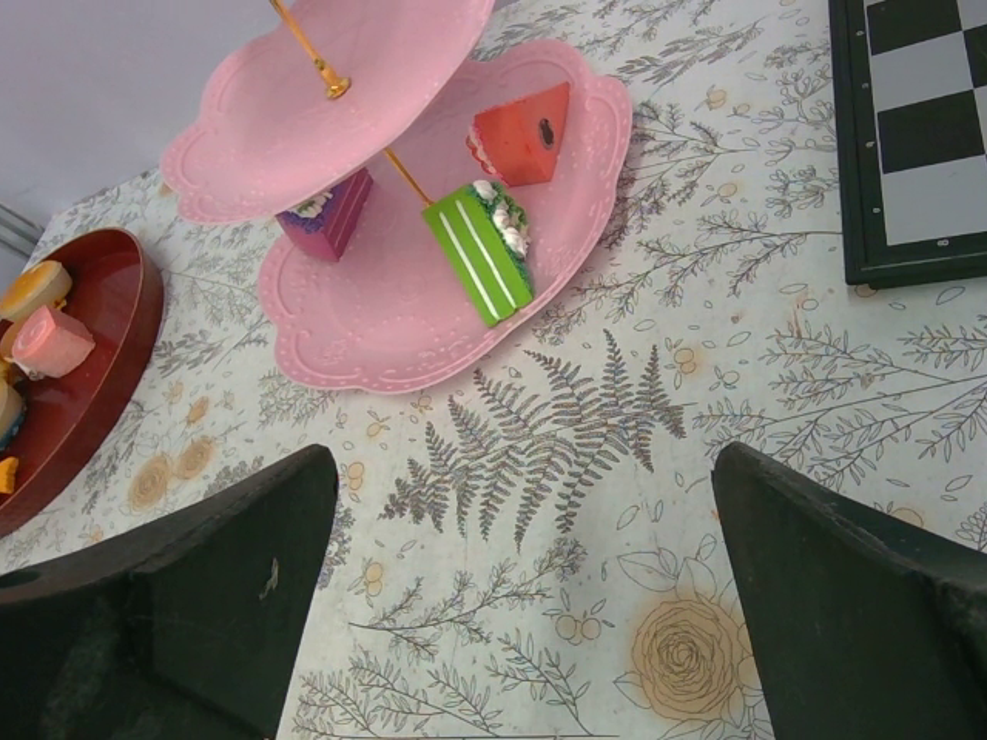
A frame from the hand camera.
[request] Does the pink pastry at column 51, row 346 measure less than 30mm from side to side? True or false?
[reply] false
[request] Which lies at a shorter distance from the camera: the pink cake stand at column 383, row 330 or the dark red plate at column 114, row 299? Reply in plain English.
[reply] Between the pink cake stand at column 383, row 330 and the dark red plate at column 114, row 299, the one that comes first in depth is the pink cake stand.
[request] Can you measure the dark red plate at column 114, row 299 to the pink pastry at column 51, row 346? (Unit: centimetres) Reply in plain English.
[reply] From the dark red plate at column 114, row 299 to the pink pastry at column 51, row 346 it is 7.0cm.
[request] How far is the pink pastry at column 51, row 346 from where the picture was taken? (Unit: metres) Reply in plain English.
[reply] The pink pastry at column 51, row 346 sits 0.533m from the camera.
